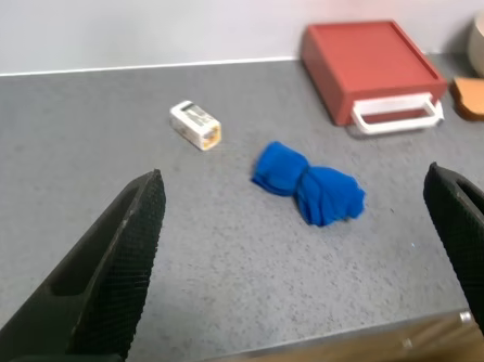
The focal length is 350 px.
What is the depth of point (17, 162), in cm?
53.6
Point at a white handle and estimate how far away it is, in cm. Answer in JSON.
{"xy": [407, 102], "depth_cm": 61.3}
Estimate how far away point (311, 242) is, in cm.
49.3
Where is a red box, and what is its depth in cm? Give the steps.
Location: (366, 64)
Endpoints: (312, 78), (421, 53)
Size in pixels = sqrt((421 - 312)^2 + (78 - 53)^2) = 112 px
Real size: about 21.1 cm
Distance from the camera = focal length * real size / size in pixels = 350 * 21.1 / 112 = 65.9 cm
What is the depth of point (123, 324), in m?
0.084
